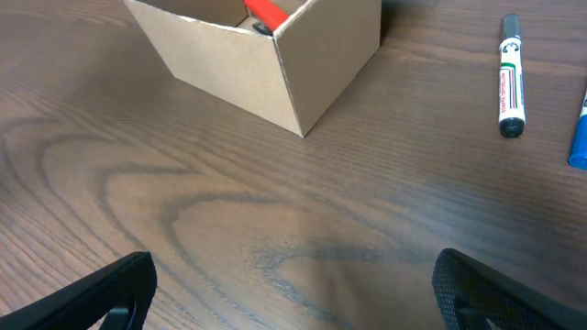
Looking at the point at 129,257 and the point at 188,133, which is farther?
the point at 188,133

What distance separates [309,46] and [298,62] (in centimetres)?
1.4

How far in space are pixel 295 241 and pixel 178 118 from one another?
0.606 ft

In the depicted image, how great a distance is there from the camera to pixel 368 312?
17.4cm

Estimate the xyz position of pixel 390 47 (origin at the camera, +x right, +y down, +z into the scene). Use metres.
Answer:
(0.100, -0.118, 0.299)

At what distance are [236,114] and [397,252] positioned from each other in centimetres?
19.0

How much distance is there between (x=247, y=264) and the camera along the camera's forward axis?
8.09 inches

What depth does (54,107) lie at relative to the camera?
0.369 metres

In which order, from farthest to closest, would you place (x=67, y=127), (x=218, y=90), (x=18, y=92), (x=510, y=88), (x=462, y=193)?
(x=18, y=92) → (x=67, y=127) → (x=218, y=90) → (x=510, y=88) → (x=462, y=193)

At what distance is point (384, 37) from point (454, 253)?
0.278 metres

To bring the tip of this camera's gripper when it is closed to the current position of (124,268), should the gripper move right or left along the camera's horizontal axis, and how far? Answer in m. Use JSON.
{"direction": "left", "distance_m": 0.045}

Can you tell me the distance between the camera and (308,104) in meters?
0.238

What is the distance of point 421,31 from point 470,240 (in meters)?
0.220

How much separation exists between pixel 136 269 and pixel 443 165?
20.4 centimetres

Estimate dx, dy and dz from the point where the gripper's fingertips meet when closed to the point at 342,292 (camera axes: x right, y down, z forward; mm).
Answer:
(32, 45, 88)

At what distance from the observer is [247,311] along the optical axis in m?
0.188

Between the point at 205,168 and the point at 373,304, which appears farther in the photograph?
the point at 205,168

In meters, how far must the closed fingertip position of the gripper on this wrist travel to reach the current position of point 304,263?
0.108

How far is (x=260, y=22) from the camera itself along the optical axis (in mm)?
366

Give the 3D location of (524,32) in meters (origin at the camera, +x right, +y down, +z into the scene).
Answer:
(0.215, -0.121, 0.271)

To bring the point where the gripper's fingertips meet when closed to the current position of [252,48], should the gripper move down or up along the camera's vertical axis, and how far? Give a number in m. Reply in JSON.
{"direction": "up", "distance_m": 0.111}

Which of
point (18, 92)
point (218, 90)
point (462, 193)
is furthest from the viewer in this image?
point (18, 92)

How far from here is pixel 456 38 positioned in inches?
11.27

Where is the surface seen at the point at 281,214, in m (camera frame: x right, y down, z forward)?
(-0.007, 0.038, 0.221)

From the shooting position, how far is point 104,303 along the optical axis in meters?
0.073

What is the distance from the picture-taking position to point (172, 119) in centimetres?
30.7

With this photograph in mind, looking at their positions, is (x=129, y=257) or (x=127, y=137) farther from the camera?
(x=127, y=137)
